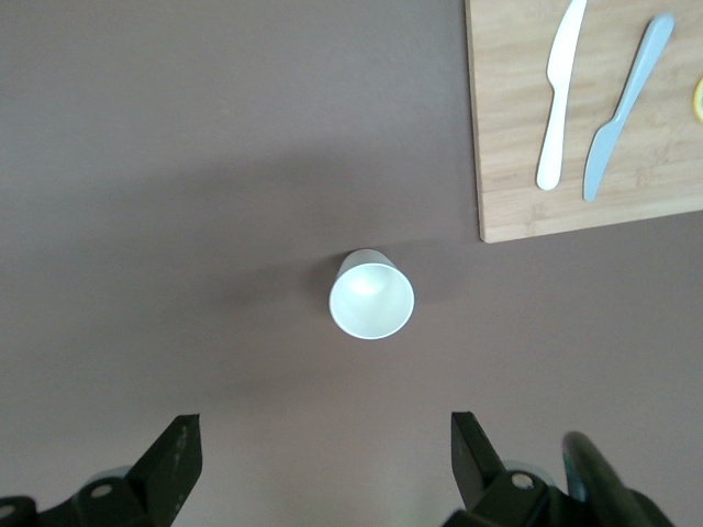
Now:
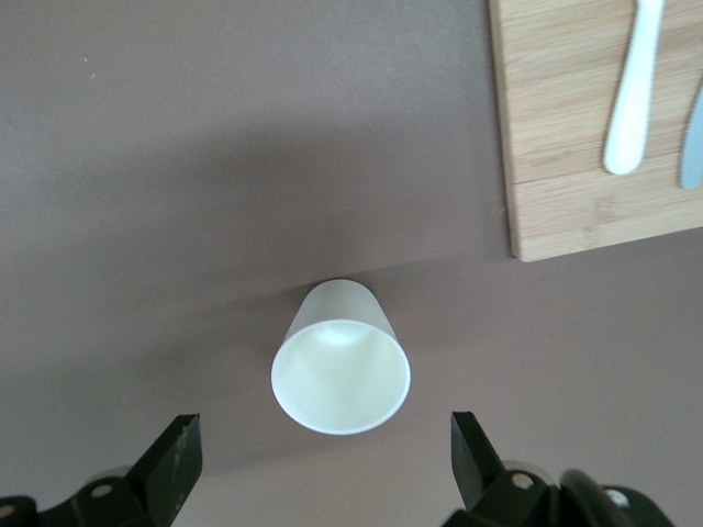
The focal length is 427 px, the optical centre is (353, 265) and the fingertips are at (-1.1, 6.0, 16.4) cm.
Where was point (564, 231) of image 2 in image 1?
[512, 224]
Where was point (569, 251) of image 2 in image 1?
[516, 237]
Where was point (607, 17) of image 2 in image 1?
[537, 96]
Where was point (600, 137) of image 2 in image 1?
[535, 166]
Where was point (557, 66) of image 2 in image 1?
[508, 123]
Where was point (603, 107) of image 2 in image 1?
[536, 148]
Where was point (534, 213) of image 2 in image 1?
[494, 211]
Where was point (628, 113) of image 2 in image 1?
[550, 152]
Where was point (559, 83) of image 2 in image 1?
[510, 133]
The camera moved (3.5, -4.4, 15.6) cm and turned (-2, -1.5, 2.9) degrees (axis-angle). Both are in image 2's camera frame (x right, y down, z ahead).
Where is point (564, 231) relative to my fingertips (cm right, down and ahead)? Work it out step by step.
Match in image 1: (512, 224)
Lens distortion: small
With the camera's turn undone = (512, 224) rotated by (2, 1.5, -2.9) degrees = (523, 200)
Shift in x = 523 - 564 = -41 px
Pixels from centre = 523 - 353 = 170 px
Depth = (focal length * move right - pixels from centre * move ahead) / shift = (427 * 3.5 - 170 * 15.6) / (-41) = (1494.5 - 2652) / (-41) = -1157.5 / (-41) = 28.2 cm
Right of the camera = (x - centre x) * depth / focal length = (564 - 353) * 28.2 / 427 = 13.9 cm
Down from the camera = (y - centre y) * depth / focal length = (231 - 265) * 28.2 / 427 = -2.2 cm
From the fingertips = (right, down, depth) - fingertips = (13.9, -2.2, 28.2) - (-1.1, 6.0, 16.4) = (15.0, -8.2, 11.8) cm
Is that point where the fingertips would close? no
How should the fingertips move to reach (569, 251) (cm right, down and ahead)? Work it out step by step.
Match in image 1: (516, 237)
Lens distortion: small
With the camera's turn undone = (516, 237) rotated by (2, 1.5, -2.9) degrees = (527, 213)
Shift in x = 527 - 569 = -42 px
Pixels from centre = 527 - 353 = 174 px
Depth = (focal length * move right - pixels from centre * move ahead) / shift = (427 * 3.5 - 174 * 15.6) / (-42) = (1494.5 - 2714.4) / (-42) = -1219.9 / (-42) = 29.0 cm
Right of the camera = (x - centre x) * depth / focal length = (569 - 353) * 29.0 / 427 = 14.7 cm
Down from the camera = (y - centre y) * depth / focal length = (251 - 265) * 29.0 / 427 = -1.0 cm
From the fingertips = (right, down, depth) - fingertips = (14.7, -1.0, 29.0) - (-1.1, 6.0, 16.4) = (15.8, -7.0, 12.6) cm
Is that point where the fingertips would close? no
